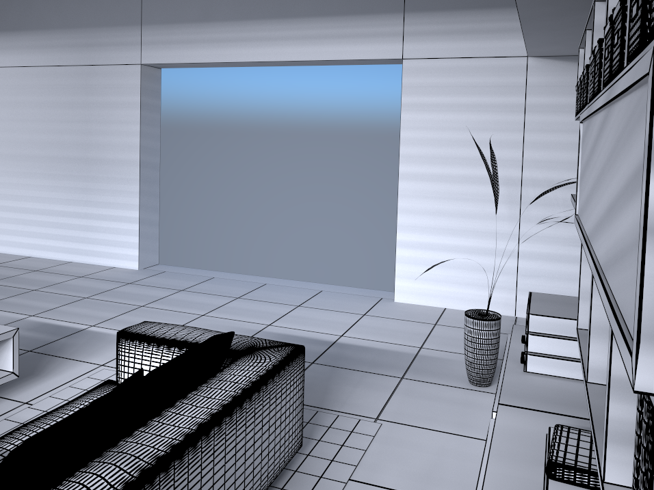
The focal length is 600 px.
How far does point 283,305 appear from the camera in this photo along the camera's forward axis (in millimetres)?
5422

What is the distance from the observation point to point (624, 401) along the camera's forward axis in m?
1.26

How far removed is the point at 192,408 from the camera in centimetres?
215

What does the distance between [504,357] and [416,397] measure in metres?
0.68

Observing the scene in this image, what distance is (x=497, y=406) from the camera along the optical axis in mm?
2479

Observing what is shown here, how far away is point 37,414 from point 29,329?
5.02 feet

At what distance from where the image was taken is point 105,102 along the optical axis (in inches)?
254

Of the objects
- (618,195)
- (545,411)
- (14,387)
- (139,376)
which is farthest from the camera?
(14,387)

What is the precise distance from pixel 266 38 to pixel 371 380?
3.50 metres

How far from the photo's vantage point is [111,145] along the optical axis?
21.3ft

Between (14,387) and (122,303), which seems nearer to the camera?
(14,387)

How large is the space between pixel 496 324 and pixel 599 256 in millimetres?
2441

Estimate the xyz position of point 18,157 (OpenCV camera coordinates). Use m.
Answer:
(-3.63, -1.03, 6.98)

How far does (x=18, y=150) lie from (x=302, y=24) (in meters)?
3.81

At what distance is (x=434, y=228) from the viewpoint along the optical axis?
17.8ft

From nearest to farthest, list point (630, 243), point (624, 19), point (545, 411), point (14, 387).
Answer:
point (630, 243)
point (624, 19)
point (545, 411)
point (14, 387)

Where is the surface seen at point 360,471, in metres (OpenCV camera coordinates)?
(0.15, 1.01, 2.84)

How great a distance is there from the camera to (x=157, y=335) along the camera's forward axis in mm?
2876

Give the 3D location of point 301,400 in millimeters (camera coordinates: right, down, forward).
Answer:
(-116, 691, 2810)

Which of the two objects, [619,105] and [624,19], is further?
[624,19]

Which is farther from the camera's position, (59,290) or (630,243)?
(59,290)

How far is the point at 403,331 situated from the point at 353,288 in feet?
4.55

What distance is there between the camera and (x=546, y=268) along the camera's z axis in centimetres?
516
